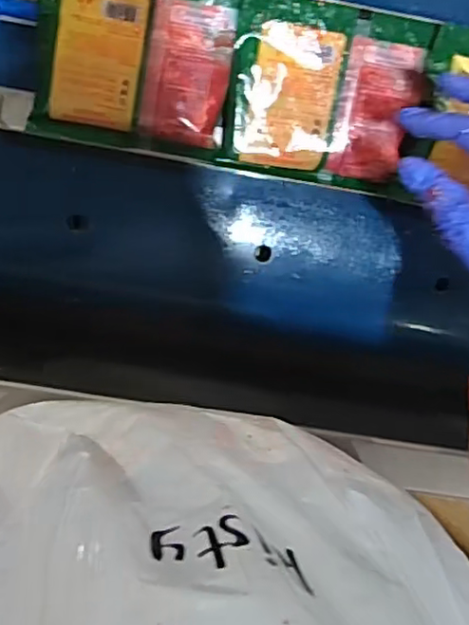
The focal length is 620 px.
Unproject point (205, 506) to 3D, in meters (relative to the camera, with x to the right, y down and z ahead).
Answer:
(-0.013, 0.082, 0.269)

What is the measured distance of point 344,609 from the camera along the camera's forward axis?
23.6cm

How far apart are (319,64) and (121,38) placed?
14.7 centimetres

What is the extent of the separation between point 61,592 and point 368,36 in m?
0.413

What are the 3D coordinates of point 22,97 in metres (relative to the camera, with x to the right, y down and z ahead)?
(-0.162, -0.164, 0.451)

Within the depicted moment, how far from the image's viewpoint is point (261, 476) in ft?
1.050

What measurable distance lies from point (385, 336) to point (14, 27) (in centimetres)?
42.4

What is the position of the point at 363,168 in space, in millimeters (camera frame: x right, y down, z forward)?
(98, -113, 486)

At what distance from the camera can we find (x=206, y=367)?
63.1cm

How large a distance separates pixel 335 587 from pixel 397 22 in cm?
38.6

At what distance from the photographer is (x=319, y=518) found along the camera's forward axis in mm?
300

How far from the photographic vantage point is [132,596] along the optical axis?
206 mm

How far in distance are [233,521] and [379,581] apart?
2.61 inches

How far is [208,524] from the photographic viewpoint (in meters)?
0.254

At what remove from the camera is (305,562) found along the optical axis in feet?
0.855

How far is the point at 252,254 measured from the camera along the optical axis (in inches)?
20.42

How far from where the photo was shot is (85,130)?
0.463 metres
